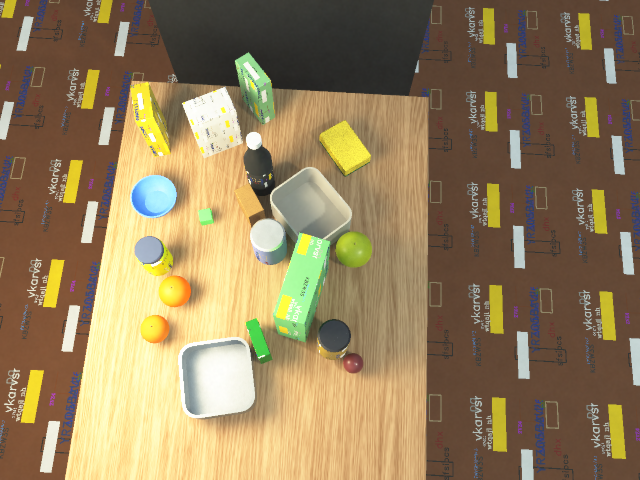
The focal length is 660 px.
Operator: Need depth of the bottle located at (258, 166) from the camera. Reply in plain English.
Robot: From the viewpoint of this photo, the bottle located at (258, 166) is 1.38 metres away.
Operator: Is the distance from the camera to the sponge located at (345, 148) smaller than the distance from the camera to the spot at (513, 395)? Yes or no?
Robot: Yes.
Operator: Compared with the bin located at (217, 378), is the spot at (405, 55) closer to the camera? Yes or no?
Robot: No.
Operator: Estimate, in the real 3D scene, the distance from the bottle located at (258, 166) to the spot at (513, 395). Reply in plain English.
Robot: Straight-line distance, the bottle located at (258, 166) to the spot at (513, 395): 1.19 metres.
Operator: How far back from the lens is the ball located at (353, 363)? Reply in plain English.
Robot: The camera sees the ball located at (353, 363) at a depth of 1.36 metres.
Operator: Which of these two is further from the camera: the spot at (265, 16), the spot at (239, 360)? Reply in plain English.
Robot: Of the spot at (265, 16) and the spot at (239, 360), the one with the larger depth is the spot at (265, 16).
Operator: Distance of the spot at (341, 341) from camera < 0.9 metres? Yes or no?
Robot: No.
